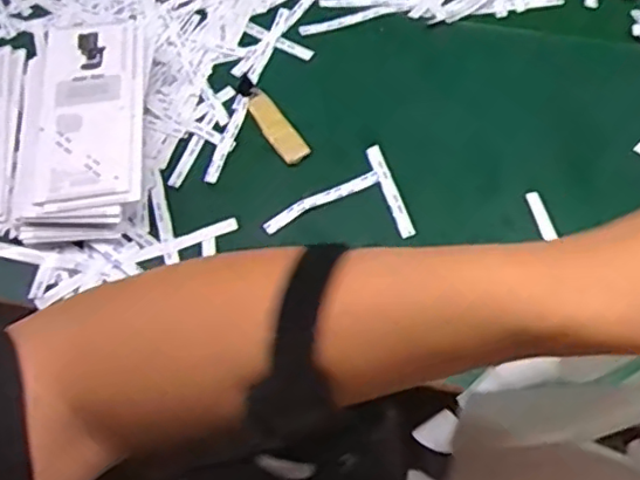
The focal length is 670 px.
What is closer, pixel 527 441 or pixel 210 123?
pixel 527 441

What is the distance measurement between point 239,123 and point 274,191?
78 mm

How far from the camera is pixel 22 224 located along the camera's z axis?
52.5cm

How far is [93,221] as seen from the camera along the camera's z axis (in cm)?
52.0

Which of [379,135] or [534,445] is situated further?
[379,135]

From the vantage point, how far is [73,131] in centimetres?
54.9

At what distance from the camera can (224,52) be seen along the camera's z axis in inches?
24.90

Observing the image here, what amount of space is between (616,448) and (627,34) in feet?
1.50

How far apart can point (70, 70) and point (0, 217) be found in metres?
0.14

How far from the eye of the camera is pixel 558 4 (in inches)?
26.49

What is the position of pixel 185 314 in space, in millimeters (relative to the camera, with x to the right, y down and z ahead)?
(-55, 30, 276)

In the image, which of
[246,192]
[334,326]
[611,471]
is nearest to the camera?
[334,326]

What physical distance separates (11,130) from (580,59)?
0.52 metres

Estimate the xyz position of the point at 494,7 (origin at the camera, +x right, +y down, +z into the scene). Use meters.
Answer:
(0.172, -0.230, 0.666)

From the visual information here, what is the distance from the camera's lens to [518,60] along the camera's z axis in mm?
612

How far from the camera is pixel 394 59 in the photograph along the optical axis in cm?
59.2

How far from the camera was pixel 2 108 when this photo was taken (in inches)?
23.47

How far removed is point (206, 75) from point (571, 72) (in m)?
0.34

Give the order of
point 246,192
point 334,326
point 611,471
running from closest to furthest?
point 334,326 < point 611,471 < point 246,192

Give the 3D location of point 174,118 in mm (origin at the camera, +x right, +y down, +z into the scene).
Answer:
(-129, -108, 596)

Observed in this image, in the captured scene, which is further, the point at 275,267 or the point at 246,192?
the point at 246,192

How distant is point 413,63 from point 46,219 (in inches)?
13.11

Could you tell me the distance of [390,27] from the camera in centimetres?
63.5
